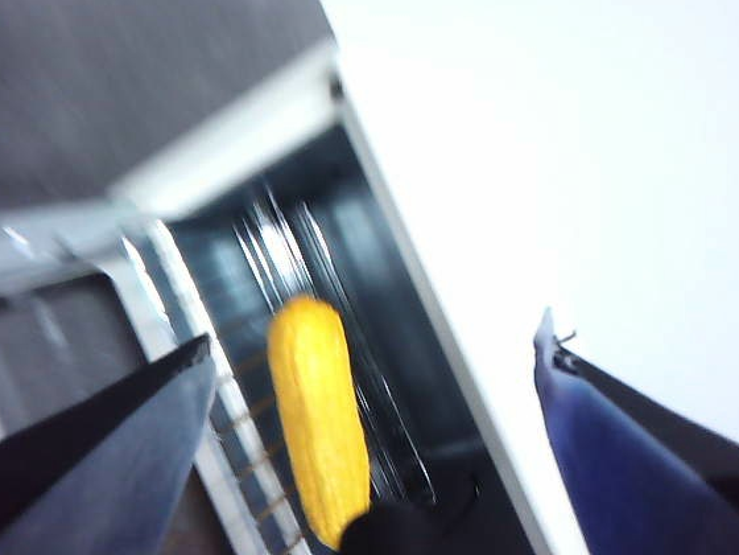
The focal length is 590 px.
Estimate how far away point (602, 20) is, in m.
0.685
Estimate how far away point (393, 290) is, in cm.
50.1
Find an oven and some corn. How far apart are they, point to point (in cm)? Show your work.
Oven: pixel (236, 132), depth ≈ 31.6 cm
Corn: pixel (317, 410), depth ≈ 31.3 cm
Offset across the image ≈ 15.3 cm
Depth offset = 31.6 − 31.3 = 0.3 cm
Total distance = √(offset across the image² + depth offset²) = √(15.3² + 0.3²) = 15.3 cm
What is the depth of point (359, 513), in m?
0.317
